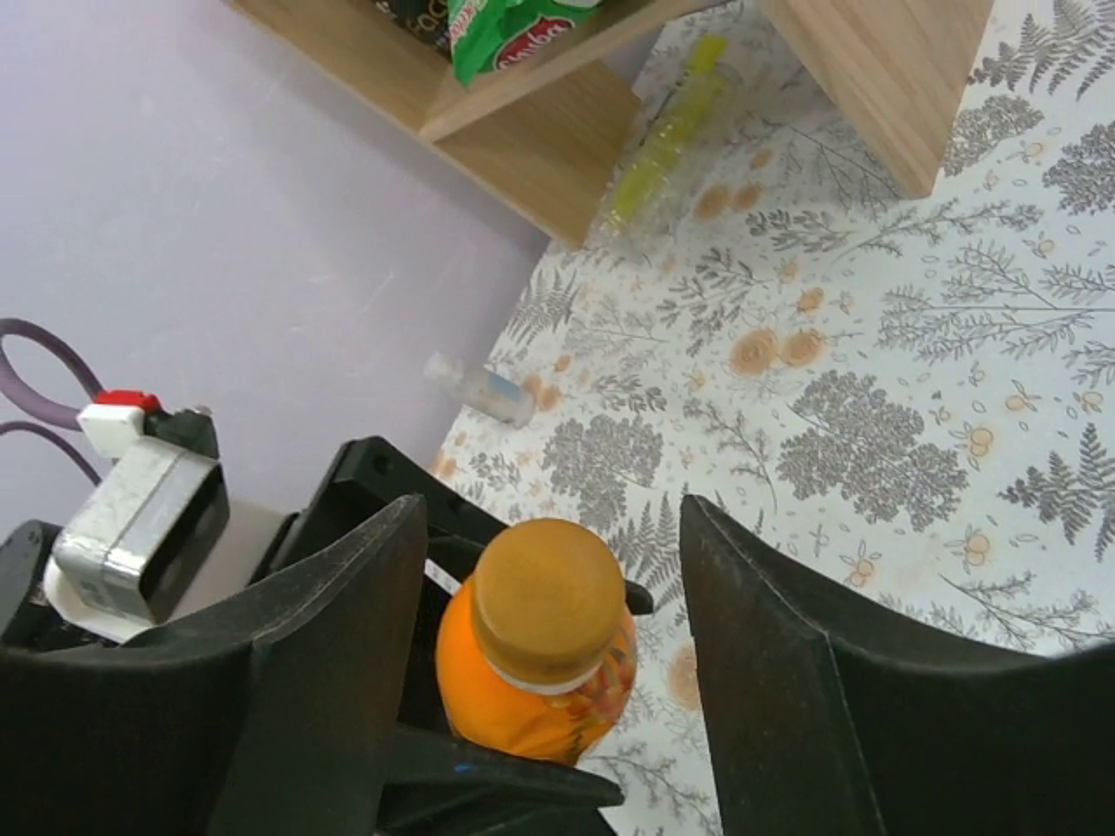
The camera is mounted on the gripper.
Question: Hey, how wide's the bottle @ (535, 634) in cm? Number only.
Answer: 6.0

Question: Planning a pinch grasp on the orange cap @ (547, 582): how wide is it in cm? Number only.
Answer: 3.8

